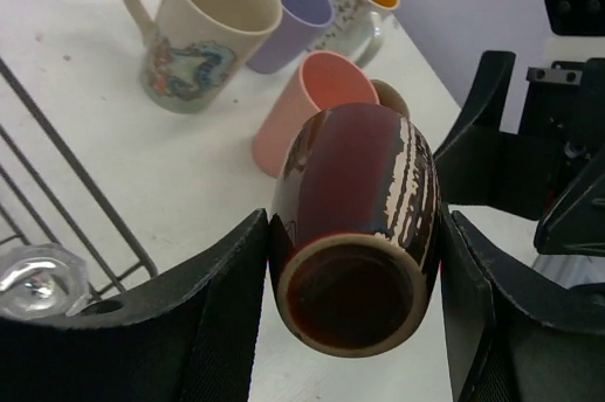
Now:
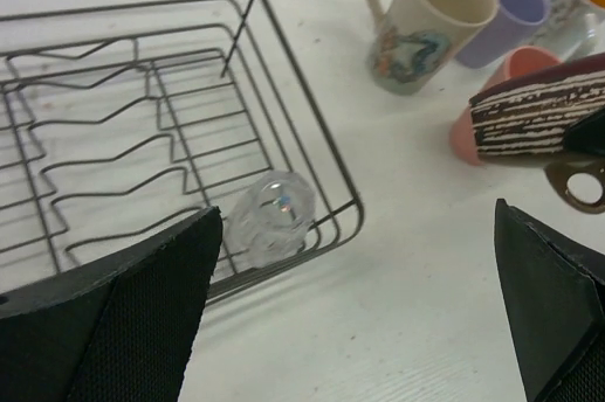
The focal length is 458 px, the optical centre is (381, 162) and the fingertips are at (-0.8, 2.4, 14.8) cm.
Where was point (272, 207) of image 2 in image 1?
[26, 289]
